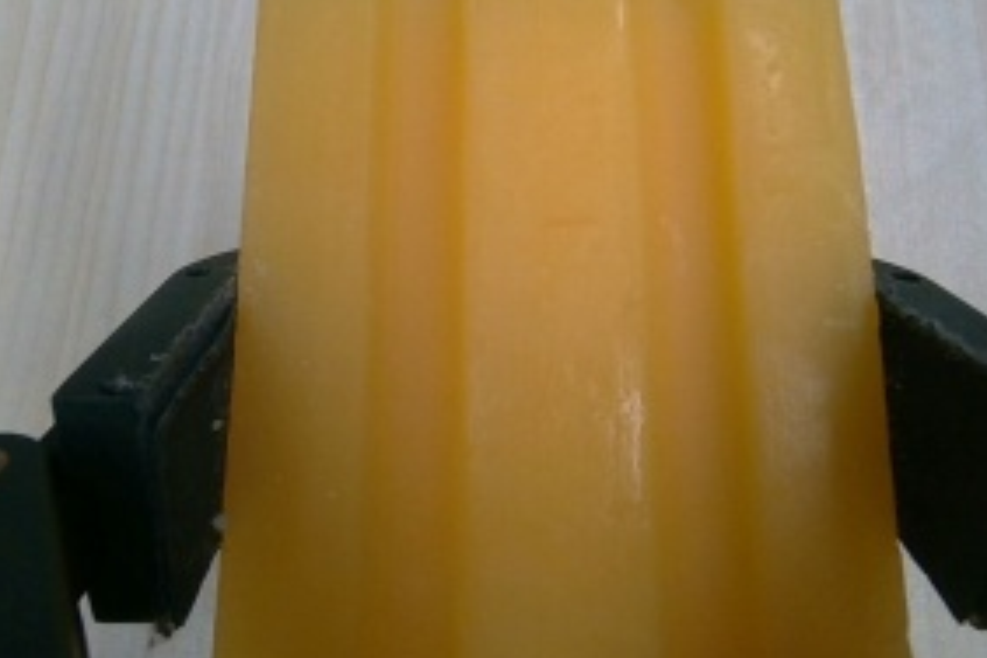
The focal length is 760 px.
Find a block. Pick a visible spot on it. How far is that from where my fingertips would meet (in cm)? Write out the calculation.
Where the fingertips would meet: at (537, 299), depth ≈ 11.4 cm
Block: at (554, 316), depth ≈ 7.6 cm
Ahead = object depth - fingertip depth = 7.6 - 11.4 = -3.8 cm
Right of the fingertips ≈ -0.1 cm
Down from the fingertips ≈ -0.1 cm
Distance = sqrt(ahead^2 + right^2 + down^2) = sqrt((-3.8)^2 + (-0.1)^2 + (-0.1)^2) = 3.8 cm
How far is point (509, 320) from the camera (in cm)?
7.7
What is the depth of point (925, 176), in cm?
17.4
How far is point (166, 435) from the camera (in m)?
0.067
